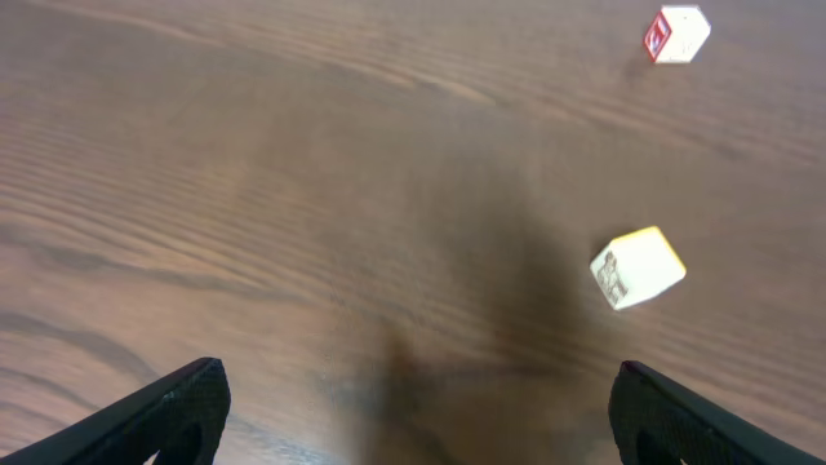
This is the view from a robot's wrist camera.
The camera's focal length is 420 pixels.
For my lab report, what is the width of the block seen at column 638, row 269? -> 41 millimeters
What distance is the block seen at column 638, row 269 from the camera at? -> 214 millimeters
